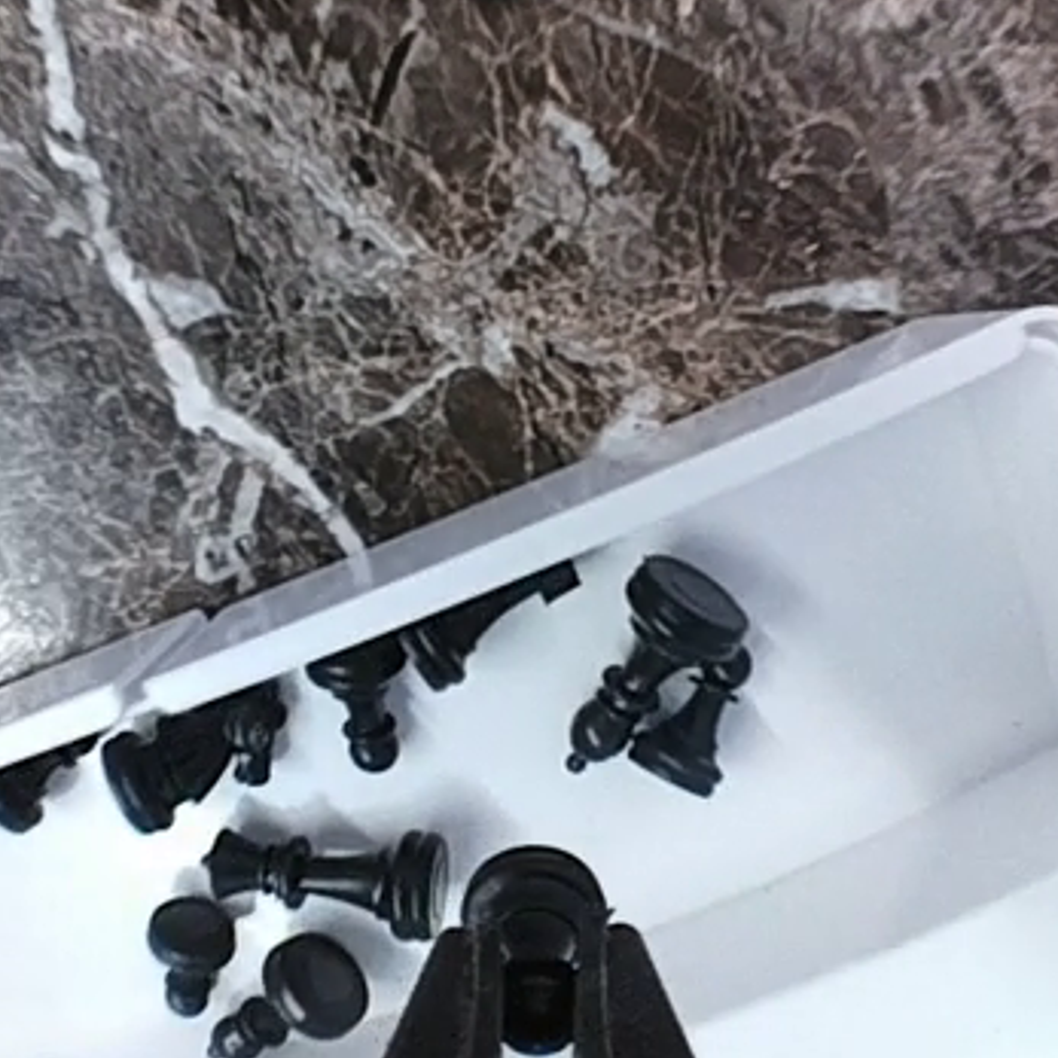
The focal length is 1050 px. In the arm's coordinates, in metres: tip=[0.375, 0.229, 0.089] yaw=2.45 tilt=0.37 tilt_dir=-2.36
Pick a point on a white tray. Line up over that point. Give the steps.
White tray: at (937, 922)
Spot straight below the gripper: (536, 969)
Offset right in the picture ~ 0.062 m
Offset up in the picture ~ -0.026 m (measured parallel to the ground, though from here the point appears above the landing spot)
Picture right, in the arm's axes = (cos(yaw), sin(yaw)) = (cos(2.45), sin(2.45)) = (-0.770, 0.638)
Picture up, in the arm's axes = (-sin(yaw), cos(yaw)) = (-0.638, -0.770)
Move = offset right * picture right + offset up * picture up = 0.062 * (-0.770, 0.638) + (-0.026) * (-0.638, -0.770) = (-0.031, 0.060) m
Target = tip + move = (0.375, 0.229) + (-0.031, 0.060) = (0.344, 0.289) m
Length of the move = sqrt((-0.031)**2 + 0.060**2) = 0.068 m
Lined up to begin with (within 0.02 m)? 0.068 >= 0.02, so no
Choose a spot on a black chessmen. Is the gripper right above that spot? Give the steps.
Black chessmen: at (394, 885)
Spot straight below the gripper: (536, 969)
Offset right in the picture ~ -0.020 m
Offset up in the picture ~ -0.022 m (measured parallel to the ground, though from here the point appears above the landing spot)
Picture right, in the arm's axes = (cos(yaw), sin(yaw)) = (cos(2.45), sin(2.45)) = (-0.770, 0.638)
Picture up, in the arm's axes = (-sin(yaw), cos(yaw)) = (-0.638, -0.770)
Move = offset right * picture right + offset up * picture up = -0.020 * (-0.770, 0.638) + (-0.022) * (-0.638, -0.770) = (0.029, 0.004) m
Target = tip + move = (0.375, 0.229) + (0.029, 0.004) = (0.404, 0.233) m
Length of the move = sqrt(0.029**2 + 0.004**2) = 0.029 m
Lined up (within 0.02 m)? 0.029 >= 0.02, so no
